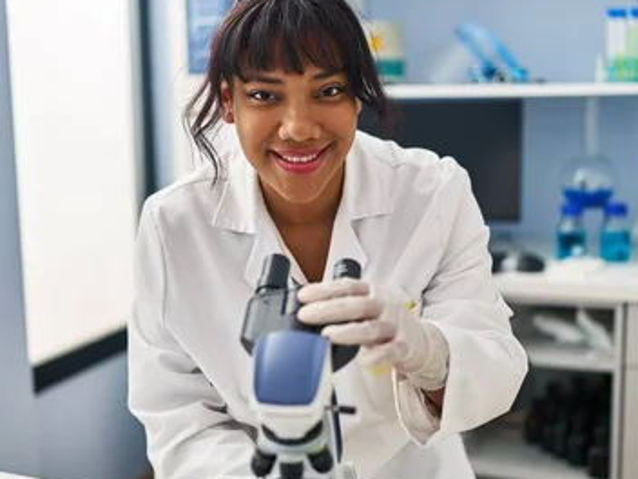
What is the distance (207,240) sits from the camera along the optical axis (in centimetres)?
145

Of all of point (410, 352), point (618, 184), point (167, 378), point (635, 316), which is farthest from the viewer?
point (618, 184)

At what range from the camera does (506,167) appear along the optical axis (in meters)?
2.88

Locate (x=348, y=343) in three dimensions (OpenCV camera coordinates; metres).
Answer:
(0.03, 0.10, 0.97)

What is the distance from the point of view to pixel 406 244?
147 centimetres

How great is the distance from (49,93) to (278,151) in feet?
5.75

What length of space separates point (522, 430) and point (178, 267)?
170 centimetres

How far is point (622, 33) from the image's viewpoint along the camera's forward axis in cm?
263

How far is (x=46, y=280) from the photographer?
289cm

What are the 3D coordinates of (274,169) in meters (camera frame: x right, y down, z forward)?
(-0.06, -0.09, 1.33)

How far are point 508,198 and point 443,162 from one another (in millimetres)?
1400

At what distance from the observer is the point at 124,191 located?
324 cm

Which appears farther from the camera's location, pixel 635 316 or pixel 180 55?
pixel 180 55

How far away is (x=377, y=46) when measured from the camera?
281cm

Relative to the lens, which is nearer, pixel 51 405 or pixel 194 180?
pixel 194 180

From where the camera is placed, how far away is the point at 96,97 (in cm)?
310

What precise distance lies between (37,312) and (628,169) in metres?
1.77

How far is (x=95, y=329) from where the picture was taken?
3.12m

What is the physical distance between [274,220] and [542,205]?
5.53ft

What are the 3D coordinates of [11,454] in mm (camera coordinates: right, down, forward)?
(-788, 551, 2462)

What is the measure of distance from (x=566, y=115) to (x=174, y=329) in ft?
6.09

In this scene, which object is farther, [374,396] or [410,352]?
[374,396]

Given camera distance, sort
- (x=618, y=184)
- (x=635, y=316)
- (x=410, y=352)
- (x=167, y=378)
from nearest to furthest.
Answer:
(x=410, y=352) < (x=167, y=378) < (x=635, y=316) < (x=618, y=184)
